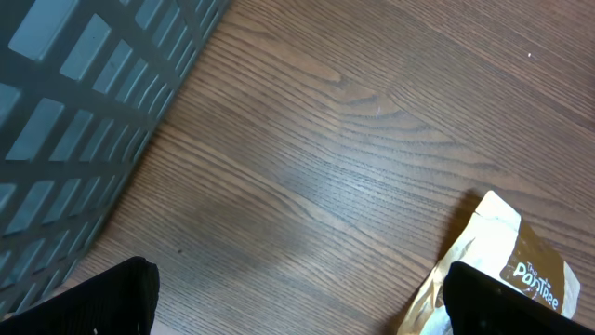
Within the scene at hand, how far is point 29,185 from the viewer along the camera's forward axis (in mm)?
135

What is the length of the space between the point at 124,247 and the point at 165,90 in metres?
0.147

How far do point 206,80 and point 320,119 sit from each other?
113 mm

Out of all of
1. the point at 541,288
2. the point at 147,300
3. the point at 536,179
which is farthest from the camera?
the point at 536,179

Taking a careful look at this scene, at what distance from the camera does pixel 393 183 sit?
0.971 feet

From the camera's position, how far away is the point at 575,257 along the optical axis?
0.311 meters

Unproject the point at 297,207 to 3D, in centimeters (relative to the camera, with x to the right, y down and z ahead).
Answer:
(-0.2, 3.6, 28.7)

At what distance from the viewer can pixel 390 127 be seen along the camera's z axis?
0.298m

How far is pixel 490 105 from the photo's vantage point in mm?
308

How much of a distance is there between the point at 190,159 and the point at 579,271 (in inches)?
16.14

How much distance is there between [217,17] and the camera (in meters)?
0.267

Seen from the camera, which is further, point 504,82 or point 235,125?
point 504,82

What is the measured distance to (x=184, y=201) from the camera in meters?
0.278

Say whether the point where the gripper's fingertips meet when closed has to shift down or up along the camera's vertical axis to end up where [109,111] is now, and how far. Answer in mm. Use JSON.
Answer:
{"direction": "up", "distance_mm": 66}

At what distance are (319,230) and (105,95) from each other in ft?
0.667

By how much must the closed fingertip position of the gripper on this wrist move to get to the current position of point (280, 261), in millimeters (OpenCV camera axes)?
(-17, 53, 189)

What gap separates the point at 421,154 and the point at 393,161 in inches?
1.18

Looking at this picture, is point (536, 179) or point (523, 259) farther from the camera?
point (536, 179)

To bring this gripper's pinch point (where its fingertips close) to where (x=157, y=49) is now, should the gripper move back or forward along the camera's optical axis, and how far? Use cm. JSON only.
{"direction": "forward", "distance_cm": 8.8}

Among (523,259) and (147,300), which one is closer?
(147,300)

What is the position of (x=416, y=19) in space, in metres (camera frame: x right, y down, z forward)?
(0.118, -0.151, 0.304)

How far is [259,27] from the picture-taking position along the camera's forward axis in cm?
28.9

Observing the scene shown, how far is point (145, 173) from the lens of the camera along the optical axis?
0.275 metres

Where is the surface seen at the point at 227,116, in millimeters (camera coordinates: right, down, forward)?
(-67, -49, 283)

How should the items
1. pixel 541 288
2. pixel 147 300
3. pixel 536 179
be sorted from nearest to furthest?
pixel 147 300
pixel 541 288
pixel 536 179

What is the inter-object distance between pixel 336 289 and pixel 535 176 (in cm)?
23.7

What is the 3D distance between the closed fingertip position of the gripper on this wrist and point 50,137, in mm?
123
